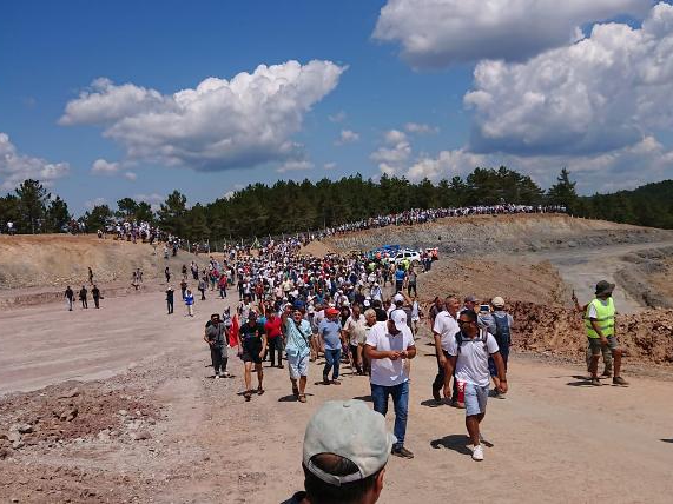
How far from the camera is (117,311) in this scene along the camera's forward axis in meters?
31.4

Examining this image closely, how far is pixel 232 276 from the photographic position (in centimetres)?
4290

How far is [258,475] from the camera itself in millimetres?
7409

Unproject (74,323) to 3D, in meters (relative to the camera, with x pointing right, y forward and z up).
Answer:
(-11.76, 27.42, -3.21)

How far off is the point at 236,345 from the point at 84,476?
10805mm

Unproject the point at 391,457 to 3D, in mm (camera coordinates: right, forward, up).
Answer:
(681, 7498, -2531)

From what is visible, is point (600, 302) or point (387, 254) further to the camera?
point (387, 254)

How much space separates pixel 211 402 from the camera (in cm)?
1164

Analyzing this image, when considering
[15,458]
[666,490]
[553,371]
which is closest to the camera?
[666,490]

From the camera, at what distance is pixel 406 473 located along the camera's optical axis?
7.06 metres

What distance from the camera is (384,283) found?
33430mm

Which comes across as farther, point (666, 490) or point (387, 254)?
point (387, 254)

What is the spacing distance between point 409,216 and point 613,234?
24.4 metres

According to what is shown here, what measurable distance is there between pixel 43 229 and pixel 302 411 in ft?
243

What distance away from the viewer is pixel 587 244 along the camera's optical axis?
6798 centimetres

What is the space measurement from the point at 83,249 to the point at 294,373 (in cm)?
4492

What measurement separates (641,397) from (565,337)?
23.9 feet

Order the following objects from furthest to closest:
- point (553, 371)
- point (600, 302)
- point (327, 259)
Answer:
point (327, 259) > point (553, 371) > point (600, 302)

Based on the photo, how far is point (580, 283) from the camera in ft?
130

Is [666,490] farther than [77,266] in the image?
No

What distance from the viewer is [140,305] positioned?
111 ft

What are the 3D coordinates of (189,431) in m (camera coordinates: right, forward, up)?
(-2.34, 9.69, -2.86)

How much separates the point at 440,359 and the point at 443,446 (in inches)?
68.0
